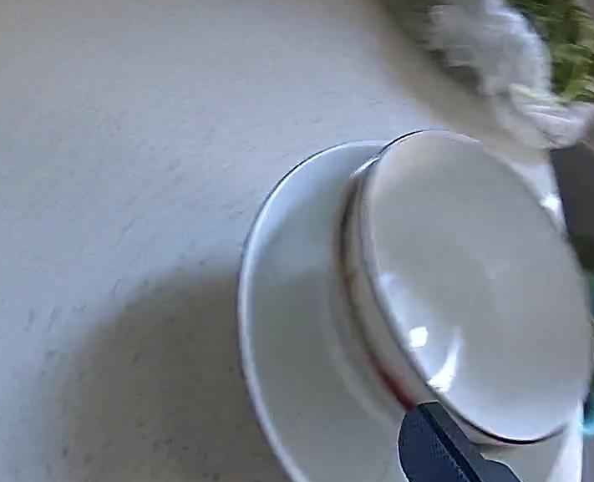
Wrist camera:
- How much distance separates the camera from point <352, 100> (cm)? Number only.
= 30.1
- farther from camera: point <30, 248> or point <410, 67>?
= point <410, 67>
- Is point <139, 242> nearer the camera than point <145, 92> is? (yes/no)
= yes
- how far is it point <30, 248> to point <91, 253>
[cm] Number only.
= 2.5
